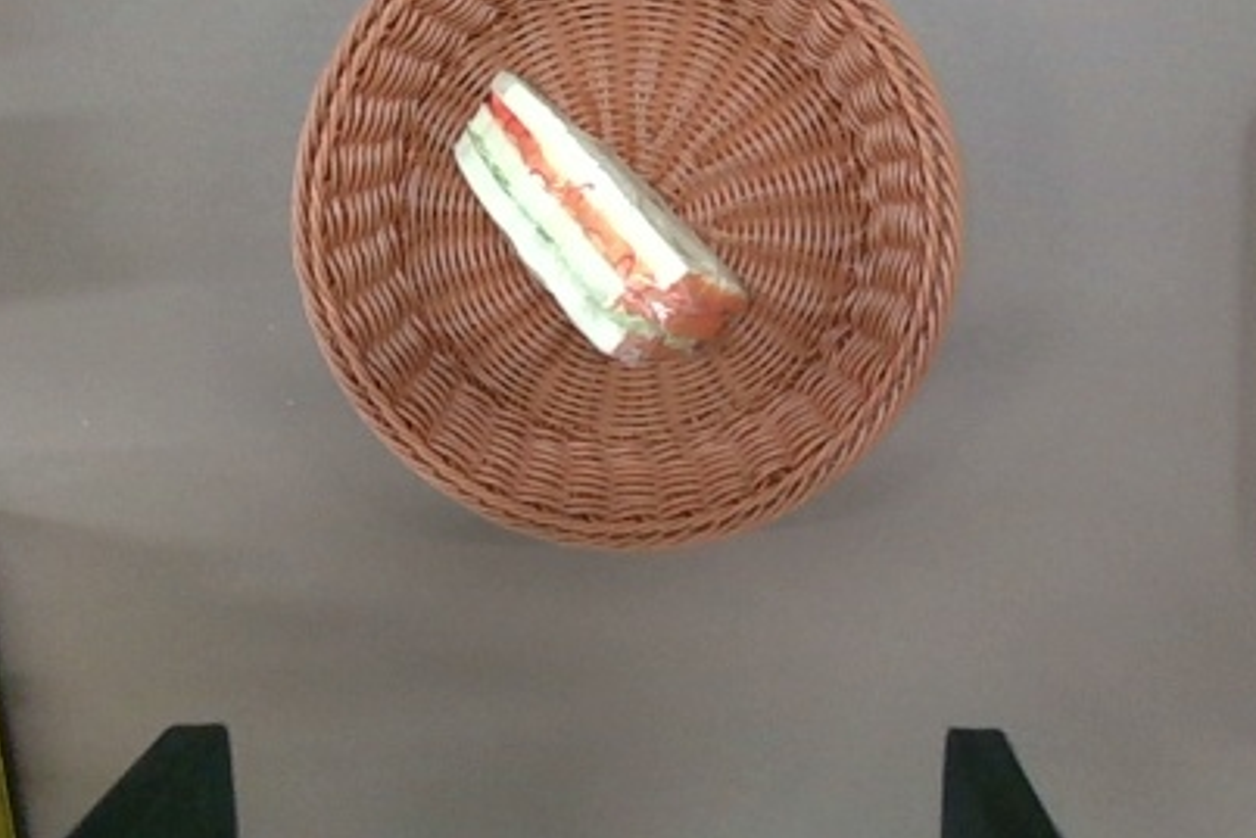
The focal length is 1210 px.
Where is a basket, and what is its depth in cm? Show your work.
Location: (384, 359)
Opposite edges: (294, 213), (961, 213)
Span in pixels = 961 - 294 = 667 px
Actual span ~ 29.1 cm
Depth = focal length * actual span / span in pixels = 1210 * 29.1 / 667 = 52.8 cm
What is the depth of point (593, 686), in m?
0.641
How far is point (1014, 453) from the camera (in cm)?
61.4
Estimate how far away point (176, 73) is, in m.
0.569
